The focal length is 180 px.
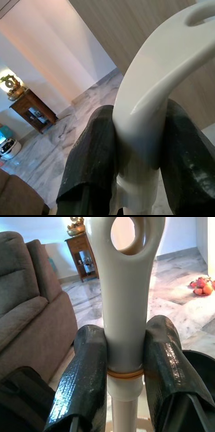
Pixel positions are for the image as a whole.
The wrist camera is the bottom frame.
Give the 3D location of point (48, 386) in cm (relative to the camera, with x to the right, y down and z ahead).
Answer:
(-30.5, 31.9, 94.1)

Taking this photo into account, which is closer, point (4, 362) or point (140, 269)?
point (140, 269)

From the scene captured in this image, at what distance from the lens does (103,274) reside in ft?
0.231

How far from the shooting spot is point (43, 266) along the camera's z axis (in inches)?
45.47

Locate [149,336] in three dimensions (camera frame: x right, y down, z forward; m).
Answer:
(0.020, 0.006, 0.088)

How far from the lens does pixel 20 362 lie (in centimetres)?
90.7

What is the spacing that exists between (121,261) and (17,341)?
3.170 feet

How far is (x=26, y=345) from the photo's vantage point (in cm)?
95.1

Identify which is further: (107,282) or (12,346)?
(12,346)

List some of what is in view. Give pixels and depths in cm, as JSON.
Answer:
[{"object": "cream dustpan handle", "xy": [124, 306], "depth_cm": 7.6}]

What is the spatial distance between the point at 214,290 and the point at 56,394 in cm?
178.9

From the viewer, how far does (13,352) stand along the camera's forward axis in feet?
2.923

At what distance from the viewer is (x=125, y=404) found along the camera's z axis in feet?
0.357

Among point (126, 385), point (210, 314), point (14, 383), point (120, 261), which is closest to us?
point (120, 261)

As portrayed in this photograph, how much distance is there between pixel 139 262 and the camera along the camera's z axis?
67 millimetres

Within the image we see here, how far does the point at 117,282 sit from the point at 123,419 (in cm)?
9.7

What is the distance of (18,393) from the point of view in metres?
0.827

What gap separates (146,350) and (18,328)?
3.125 ft
